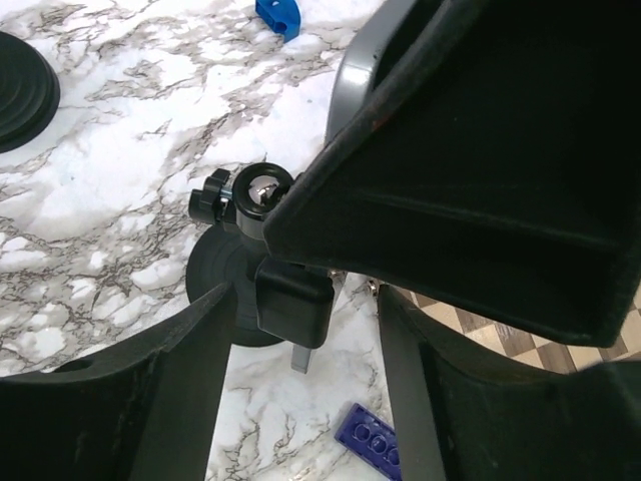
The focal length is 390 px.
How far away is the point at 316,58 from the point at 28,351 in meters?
0.359

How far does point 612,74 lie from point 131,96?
1.255ft

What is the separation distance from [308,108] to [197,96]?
0.105m

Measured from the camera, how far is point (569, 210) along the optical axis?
6.4 centimetres

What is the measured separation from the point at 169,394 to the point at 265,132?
313mm

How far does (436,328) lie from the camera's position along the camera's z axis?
3.90 inches

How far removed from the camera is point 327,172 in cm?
8.2

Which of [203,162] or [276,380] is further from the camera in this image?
[203,162]

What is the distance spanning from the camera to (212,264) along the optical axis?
316 millimetres

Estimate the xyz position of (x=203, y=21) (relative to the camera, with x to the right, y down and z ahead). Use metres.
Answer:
(-0.118, -0.222, 0.385)

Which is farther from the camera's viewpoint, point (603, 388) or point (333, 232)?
point (333, 232)

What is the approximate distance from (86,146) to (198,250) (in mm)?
134

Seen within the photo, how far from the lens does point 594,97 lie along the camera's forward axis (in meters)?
0.055

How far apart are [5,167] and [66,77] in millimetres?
96

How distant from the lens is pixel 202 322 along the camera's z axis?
0.107m

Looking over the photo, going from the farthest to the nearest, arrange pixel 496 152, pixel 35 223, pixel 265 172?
pixel 35 223, pixel 265 172, pixel 496 152

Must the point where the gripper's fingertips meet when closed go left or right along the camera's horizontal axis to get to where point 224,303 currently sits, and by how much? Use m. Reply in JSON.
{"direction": "left", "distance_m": 0.026}

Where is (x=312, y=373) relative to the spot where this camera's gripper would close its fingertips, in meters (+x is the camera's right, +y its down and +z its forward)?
(-0.002, 0.085, 0.169)

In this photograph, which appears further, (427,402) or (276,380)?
(276,380)

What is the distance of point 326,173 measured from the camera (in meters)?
0.082

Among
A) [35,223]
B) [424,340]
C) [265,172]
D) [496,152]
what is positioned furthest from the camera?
[35,223]

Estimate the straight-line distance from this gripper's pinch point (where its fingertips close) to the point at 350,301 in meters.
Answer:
0.194

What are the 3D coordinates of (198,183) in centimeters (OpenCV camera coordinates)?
(-10.8, -5.3, 34.1)

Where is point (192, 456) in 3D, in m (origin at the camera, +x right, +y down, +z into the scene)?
(-0.033, 0.054, 0.100)

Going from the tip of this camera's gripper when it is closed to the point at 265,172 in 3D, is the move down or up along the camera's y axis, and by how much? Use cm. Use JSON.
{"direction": "up", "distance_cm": 4.9}

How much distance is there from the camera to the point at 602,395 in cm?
3.5

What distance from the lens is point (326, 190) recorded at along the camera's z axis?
8.5 cm
